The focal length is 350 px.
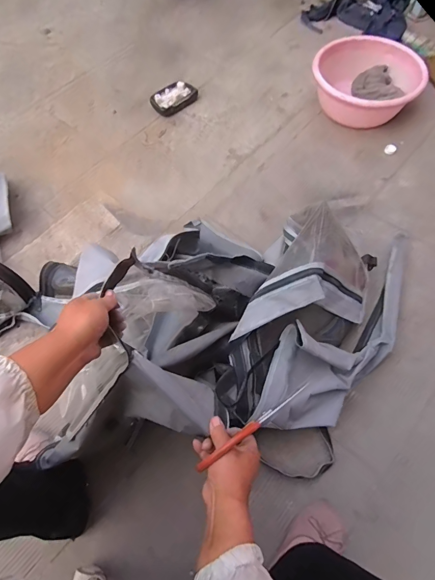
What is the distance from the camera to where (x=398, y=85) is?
4.265ft

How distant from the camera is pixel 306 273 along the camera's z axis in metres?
0.640

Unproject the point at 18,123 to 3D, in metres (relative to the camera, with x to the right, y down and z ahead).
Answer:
(-0.702, -0.579, 1.252)

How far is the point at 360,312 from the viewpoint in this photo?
79.6cm

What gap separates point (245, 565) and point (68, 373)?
0.907 feet

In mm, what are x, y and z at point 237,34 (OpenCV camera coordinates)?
(79, -1072, 1573)

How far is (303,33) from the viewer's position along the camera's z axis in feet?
5.180

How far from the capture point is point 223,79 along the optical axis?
140.3 centimetres

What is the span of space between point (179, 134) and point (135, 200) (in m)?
0.324

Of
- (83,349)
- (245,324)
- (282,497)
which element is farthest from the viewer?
(282,497)

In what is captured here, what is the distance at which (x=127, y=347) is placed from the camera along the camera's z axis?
1.628 ft

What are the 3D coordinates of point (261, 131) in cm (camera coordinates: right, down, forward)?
(14.8, -53.7, 125.3)

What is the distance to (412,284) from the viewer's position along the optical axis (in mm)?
944

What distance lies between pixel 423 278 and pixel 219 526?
84.0cm

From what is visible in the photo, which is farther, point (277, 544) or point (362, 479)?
point (362, 479)

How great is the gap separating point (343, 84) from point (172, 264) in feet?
3.780

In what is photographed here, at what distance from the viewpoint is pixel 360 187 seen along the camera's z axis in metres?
1.110

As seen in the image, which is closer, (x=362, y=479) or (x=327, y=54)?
(x=362, y=479)

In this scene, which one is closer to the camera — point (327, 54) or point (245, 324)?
point (245, 324)

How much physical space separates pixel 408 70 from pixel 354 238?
74.2cm

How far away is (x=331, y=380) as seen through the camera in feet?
2.310

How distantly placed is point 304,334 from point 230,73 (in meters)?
1.211

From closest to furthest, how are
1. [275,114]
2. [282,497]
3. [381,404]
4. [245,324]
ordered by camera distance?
[245,324], [282,497], [381,404], [275,114]
